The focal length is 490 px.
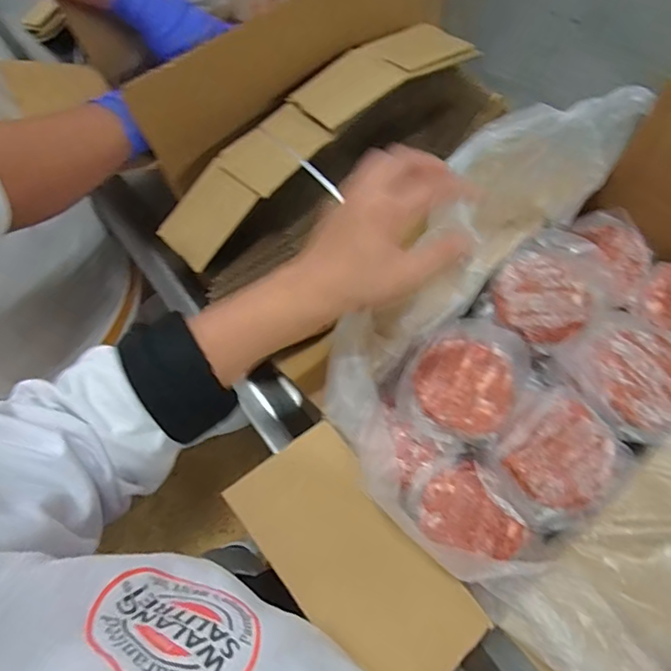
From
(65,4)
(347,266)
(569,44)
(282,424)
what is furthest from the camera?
(569,44)

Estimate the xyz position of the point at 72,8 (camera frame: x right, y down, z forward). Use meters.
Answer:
(-0.325, -0.405, 0.602)

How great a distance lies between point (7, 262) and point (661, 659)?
0.667 meters

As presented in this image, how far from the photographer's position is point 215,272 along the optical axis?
1.666 ft

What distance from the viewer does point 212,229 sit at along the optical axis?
498 millimetres

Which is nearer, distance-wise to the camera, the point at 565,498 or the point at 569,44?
the point at 565,498

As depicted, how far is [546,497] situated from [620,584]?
7.8cm

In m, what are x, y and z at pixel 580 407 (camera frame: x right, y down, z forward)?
(0.217, 0.064, 0.431)

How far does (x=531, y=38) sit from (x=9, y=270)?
1.310 meters

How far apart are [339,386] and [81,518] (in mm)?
233

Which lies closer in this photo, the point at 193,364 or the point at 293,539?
the point at 193,364

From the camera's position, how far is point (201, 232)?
503 mm

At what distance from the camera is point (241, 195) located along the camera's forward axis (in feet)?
1.605

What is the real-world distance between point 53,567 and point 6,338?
0.457 metres

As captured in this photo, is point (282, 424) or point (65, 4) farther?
point (65, 4)

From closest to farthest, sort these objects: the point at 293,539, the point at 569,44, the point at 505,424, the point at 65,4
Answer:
the point at 293,539
the point at 505,424
the point at 65,4
the point at 569,44

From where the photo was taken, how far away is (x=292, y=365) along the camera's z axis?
500 mm

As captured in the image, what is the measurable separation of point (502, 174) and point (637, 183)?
0.154 metres

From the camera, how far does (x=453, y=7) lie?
79.7cm

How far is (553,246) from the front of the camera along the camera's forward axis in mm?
472

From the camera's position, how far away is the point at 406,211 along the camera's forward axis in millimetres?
325

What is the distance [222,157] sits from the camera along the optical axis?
0.510 meters

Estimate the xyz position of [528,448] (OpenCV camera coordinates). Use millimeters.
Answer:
(166, 98, 420)
